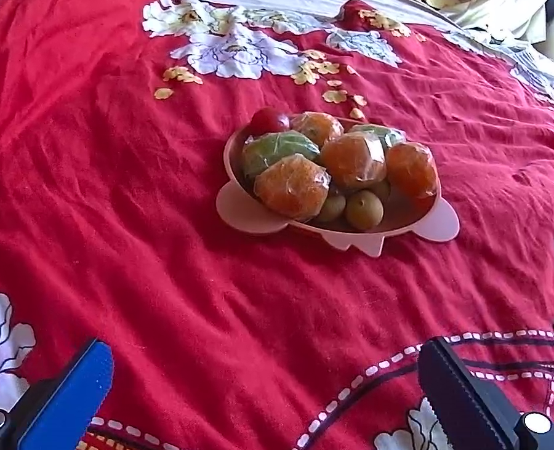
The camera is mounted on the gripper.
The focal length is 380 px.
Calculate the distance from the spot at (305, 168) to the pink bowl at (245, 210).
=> 4.2 cm
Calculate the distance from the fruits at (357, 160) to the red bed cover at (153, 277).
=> 13.7 cm
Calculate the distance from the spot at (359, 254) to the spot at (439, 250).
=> 6.0 cm
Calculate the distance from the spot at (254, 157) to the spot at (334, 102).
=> 14.6 cm
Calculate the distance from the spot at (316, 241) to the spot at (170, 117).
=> 15.7 cm
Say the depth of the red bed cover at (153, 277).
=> 18.9 cm
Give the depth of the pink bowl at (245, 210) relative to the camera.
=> 22.1 cm
